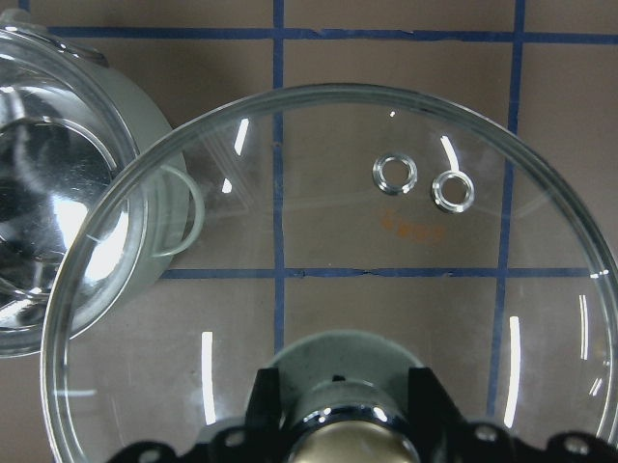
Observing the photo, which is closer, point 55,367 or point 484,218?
point 55,367

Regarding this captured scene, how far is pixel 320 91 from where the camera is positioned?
0.19 m

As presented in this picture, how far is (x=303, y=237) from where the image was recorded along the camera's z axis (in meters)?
0.46

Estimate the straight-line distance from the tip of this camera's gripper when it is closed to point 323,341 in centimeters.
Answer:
2.0

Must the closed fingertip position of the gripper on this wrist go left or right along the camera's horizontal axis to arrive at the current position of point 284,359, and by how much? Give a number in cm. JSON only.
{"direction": "left", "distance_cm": 2.2}

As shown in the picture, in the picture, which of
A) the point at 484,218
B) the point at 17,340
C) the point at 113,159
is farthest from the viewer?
the point at 484,218

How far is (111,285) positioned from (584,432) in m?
0.31

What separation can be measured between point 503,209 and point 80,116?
39.9 centimetres

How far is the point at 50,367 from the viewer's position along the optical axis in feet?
0.63

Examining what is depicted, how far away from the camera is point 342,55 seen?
437mm

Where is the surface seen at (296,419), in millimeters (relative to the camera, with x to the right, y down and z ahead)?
(-6, 60, 140)

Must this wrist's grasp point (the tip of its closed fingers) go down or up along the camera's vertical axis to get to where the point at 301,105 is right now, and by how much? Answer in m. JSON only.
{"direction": "up", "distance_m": 0.115}

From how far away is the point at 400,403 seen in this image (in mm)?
153

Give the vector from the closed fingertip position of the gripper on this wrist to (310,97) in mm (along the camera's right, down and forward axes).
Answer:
(-13, -117, 35)

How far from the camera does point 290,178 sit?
44.0cm

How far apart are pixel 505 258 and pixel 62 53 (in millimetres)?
440

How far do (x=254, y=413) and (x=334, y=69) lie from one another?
1.243 ft

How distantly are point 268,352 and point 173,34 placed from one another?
336mm

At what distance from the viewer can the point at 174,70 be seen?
0.43 m

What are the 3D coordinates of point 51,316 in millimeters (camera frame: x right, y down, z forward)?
(-113, 38, 192)

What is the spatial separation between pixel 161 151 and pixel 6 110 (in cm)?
28.4

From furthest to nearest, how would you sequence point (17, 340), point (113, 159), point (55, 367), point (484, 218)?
1. point (484, 218)
2. point (113, 159)
3. point (17, 340)
4. point (55, 367)

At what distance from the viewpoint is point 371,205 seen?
0.46 metres

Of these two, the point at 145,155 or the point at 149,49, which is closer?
the point at 145,155

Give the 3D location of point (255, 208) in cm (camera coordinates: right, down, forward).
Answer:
(-6.0, -2.0, 45.3)

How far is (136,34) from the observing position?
0.43 m

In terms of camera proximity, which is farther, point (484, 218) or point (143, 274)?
point (484, 218)
